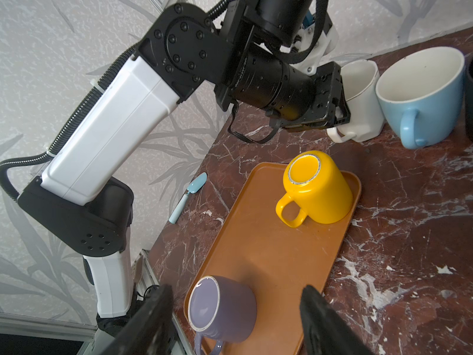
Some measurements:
Operator: To move the light blue cup farther from the frame's centre, would a right or left pan of the camera help?
Robot: left
Operator: If a bug swapped left and right in a detector, which object would it wrongly call the right one, the lavender mug at pixel (222,307) or the light blue cup?
Robot: the lavender mug
Operator: A person stands across from the camera looking straight at it. To that person, is the lavender mug at pixel (222,307) on the right or left side of the yellow mug at pixel (316,186)?
Robot: right
